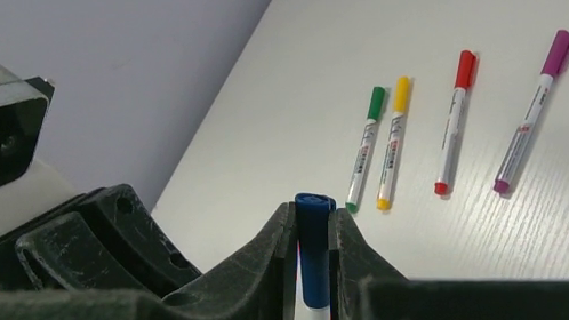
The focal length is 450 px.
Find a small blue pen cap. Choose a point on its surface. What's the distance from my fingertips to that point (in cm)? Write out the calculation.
Where the fingertips would meet: at (324, 212), depth ≈ 14.9 cm
Small blue pen cap: at (314, 209), depth ≈ 14.4 cm
Ahead = object depth − fingertip depth = 14.4 − 14.9 = -0.5 cm
Right of the fingertips ≈ -0.3 cm
Down from the fingertips ≈ -0.1 cm
Distance = √(ahead² + right² + down²) = √((-0.5)² + (-0.3)² + (-0.1)²) = 0.6 cm
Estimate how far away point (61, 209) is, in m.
0.178
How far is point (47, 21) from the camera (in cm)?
63.0
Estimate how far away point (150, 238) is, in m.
0.187
